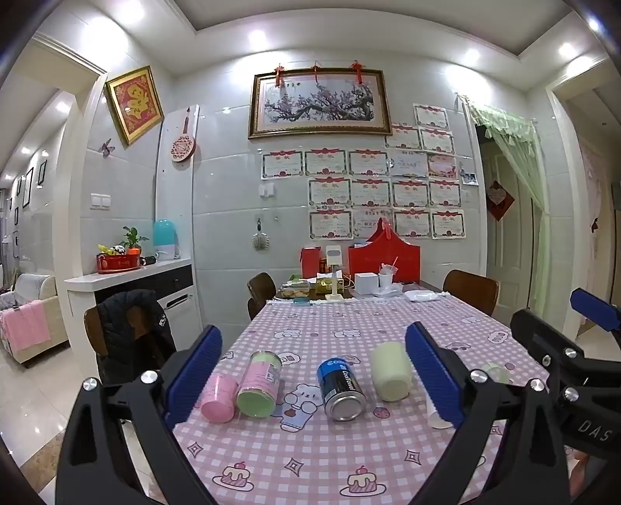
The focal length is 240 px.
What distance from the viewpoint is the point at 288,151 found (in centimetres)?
143.8

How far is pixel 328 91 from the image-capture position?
135.8 cm

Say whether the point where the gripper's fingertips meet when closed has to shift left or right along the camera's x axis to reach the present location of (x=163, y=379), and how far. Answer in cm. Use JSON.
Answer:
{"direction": "left", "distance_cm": 5.4}

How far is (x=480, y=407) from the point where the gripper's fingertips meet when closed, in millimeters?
97

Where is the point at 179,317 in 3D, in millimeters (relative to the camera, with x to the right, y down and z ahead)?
(-847, 366, 1326)

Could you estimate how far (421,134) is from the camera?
1.37 m

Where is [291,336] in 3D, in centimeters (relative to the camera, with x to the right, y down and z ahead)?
(-6.1, 21.7, 65.1)

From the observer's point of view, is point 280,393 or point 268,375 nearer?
point 268,375

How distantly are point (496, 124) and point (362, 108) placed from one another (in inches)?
45.92

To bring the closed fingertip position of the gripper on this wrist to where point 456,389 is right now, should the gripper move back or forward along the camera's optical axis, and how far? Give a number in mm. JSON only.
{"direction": "back", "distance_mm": 65}

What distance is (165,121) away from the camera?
1.41 meters

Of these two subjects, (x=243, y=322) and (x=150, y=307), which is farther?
(x=243, y=322)

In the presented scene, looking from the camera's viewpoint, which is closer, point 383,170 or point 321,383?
point 321,383

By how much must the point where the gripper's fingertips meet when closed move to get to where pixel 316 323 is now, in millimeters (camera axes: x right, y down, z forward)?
(14, 170, 622)

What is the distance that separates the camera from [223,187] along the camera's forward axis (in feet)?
4.86

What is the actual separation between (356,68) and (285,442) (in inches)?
78.26

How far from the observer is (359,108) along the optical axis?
1.36 metres

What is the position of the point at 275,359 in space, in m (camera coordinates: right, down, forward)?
(-0.071, 0.189, 0.427)

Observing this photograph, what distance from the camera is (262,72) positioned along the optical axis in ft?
4.49

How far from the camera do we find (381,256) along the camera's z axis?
1278 mm

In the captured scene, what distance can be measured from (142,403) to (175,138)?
6.364 ft

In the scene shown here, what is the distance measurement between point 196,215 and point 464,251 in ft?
6.23

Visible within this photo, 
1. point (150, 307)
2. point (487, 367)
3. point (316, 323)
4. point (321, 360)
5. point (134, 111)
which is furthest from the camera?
point (134, 111)

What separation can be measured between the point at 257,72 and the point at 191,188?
3.359ft

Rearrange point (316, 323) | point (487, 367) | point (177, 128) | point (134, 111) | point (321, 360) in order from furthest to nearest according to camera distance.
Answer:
point (177, 128) > point (134, 111) > point (316, 323) > point (321, 360) > point (487, 367)

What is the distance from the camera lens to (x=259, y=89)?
137.7 centimetres

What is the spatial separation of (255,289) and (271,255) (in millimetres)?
482
